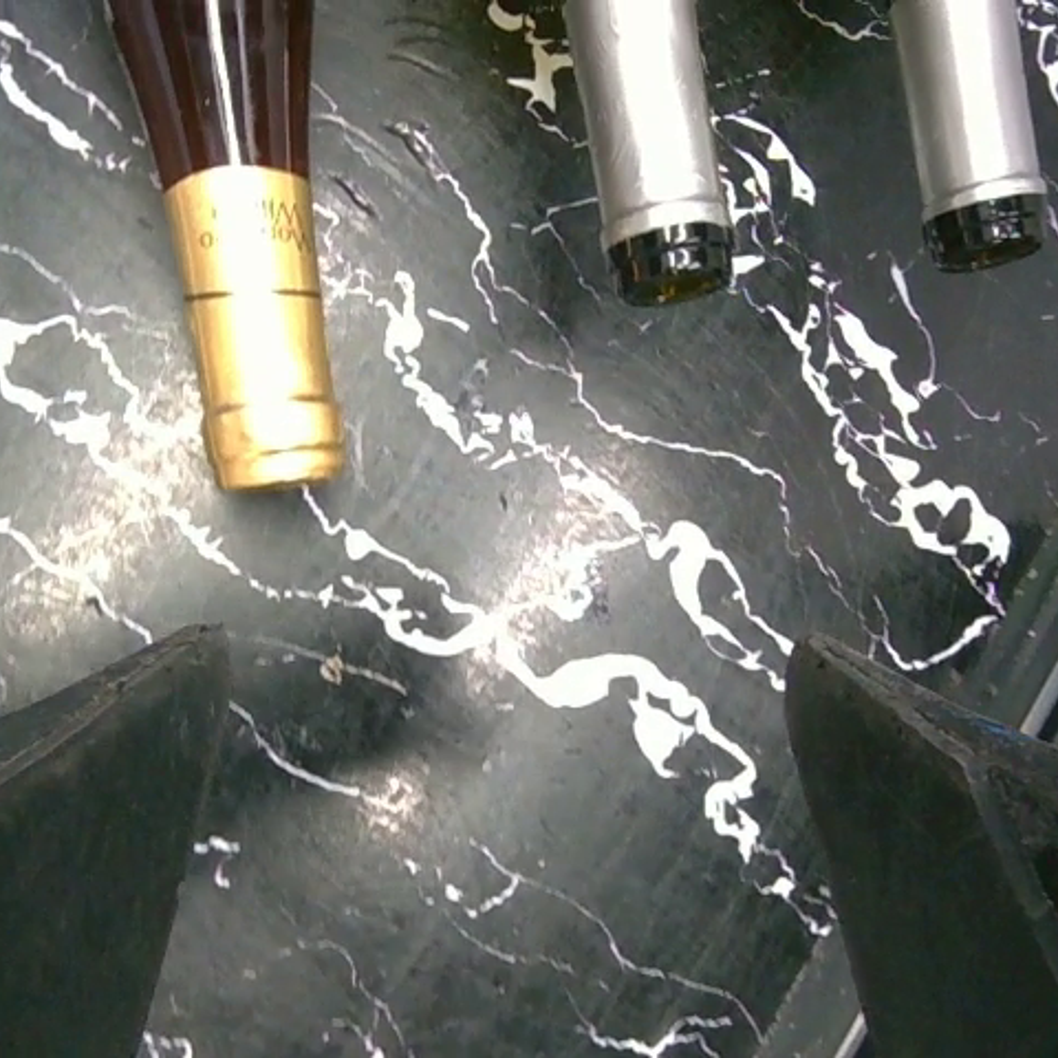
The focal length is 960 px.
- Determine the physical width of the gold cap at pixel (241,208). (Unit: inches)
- About 1.0 in across.
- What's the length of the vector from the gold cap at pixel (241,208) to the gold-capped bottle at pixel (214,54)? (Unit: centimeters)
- Estimated: 3.0 cm.
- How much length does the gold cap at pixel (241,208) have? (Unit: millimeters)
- It's 63 mm long.
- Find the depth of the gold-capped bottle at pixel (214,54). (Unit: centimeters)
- Estimated at 18.5 cm.
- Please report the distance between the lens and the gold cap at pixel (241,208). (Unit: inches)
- 7.3 in, roughly.
